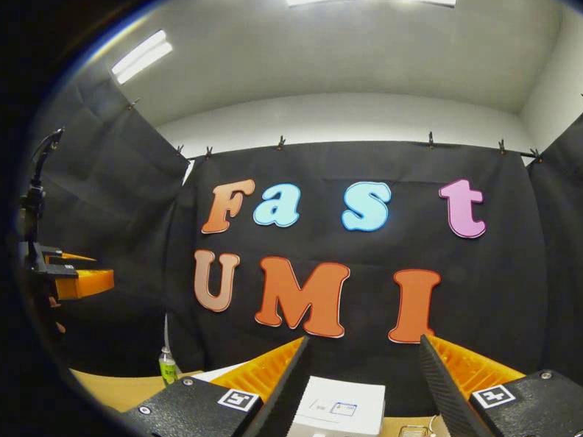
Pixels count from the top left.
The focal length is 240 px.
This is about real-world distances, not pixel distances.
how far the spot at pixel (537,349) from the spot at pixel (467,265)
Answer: 47.4 cm
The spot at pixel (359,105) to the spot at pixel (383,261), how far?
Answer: 176.8 cm
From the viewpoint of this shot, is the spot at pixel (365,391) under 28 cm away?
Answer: no
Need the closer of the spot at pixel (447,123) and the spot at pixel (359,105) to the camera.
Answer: the spot at pixel (447,123)
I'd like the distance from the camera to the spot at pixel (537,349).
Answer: 31.6 cm
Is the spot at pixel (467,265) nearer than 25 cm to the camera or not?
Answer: no
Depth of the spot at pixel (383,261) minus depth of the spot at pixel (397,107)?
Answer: -100.7 cm
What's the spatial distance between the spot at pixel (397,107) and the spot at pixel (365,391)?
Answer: 221.0 cm
